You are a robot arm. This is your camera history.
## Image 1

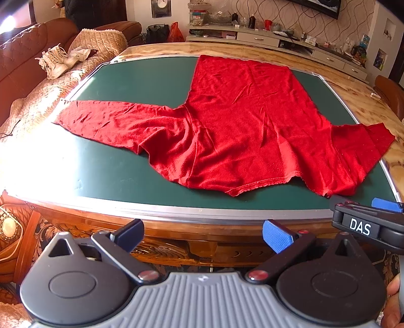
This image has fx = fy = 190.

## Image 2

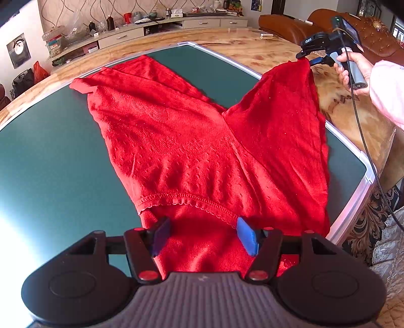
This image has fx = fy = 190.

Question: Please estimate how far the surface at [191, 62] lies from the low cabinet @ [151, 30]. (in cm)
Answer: 180.8 cm

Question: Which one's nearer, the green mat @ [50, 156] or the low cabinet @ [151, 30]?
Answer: the green mat

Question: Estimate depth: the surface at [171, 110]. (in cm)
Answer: 25.3 cm

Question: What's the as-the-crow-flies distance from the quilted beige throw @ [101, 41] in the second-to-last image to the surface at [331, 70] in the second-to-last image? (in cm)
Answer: 156.6 cm

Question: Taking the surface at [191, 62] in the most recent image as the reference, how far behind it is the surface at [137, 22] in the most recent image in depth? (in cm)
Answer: 100.6 cm

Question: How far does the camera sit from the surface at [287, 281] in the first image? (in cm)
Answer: 5.2 cm

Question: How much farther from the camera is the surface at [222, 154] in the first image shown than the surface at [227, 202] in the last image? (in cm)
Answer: 13.1 cm

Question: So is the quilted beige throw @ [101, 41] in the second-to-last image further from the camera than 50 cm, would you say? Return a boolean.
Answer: true

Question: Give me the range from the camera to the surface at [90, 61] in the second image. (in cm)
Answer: 47.6 cm

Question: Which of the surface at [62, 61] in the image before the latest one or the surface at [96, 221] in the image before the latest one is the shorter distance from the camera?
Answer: the surface at [96, 221] in the image before the latest one

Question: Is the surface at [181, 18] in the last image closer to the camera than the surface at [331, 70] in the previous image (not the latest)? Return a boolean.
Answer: false

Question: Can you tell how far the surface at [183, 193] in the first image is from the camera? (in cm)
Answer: 26.7 cm

